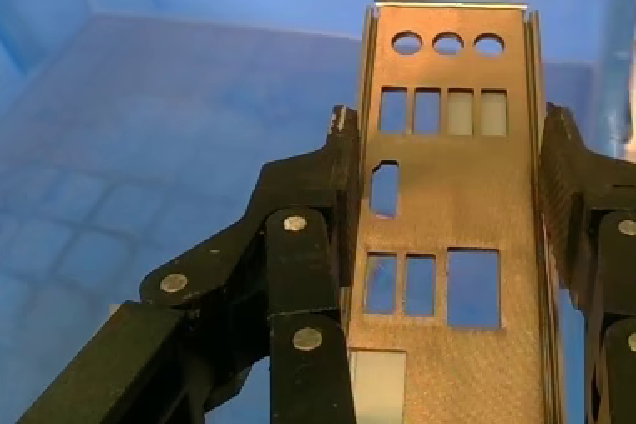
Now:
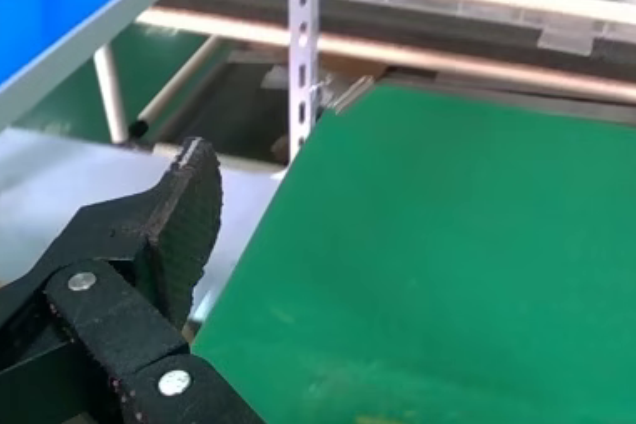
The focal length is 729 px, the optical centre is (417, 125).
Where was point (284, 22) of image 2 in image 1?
out of view
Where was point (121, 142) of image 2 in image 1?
hidden
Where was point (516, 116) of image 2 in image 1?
out of view
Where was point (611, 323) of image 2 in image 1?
out of view
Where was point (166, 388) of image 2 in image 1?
on the gripper
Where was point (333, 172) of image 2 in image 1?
out of view
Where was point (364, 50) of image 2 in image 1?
out of view
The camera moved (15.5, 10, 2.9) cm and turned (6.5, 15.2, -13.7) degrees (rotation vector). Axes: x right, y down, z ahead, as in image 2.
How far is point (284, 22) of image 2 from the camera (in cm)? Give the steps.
Same point in image 1: out of view, so can't triangulate
Estimated depth ≈ 106.3 cm
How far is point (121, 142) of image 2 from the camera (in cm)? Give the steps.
Same point in image 1: hidden, so can't triangulate
Estimated depth ≈ 128.7 cm
